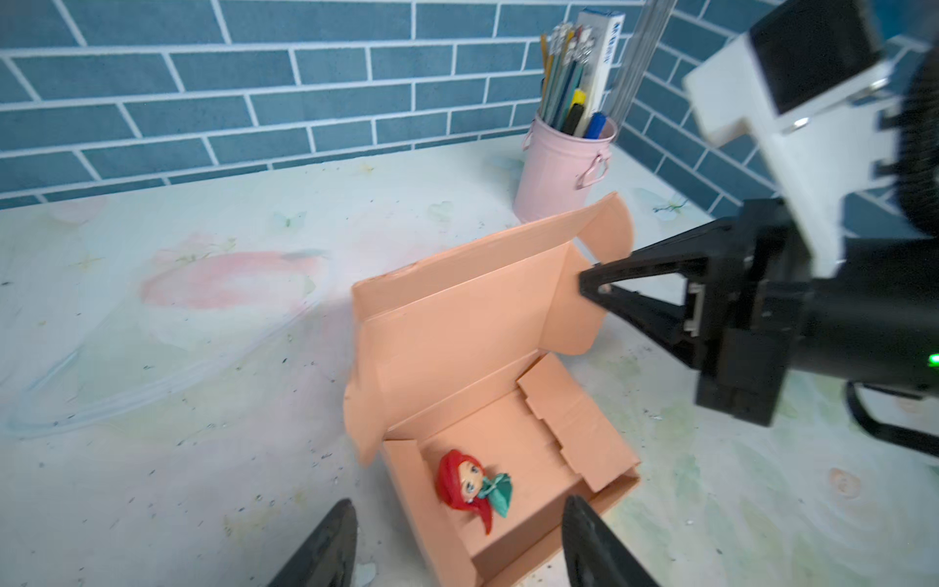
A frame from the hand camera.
Need the left-right offset of the peach-orange thin cardboard paper box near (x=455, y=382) wrt the fingertips. Tell me briefly.
Answer:
Looks like 1 mm right.
Along the approach direction, how far is the peach-orange thin cardboard paper box past the fingertips? Tell me briefly.
Answer:
Estimated 132 mm.
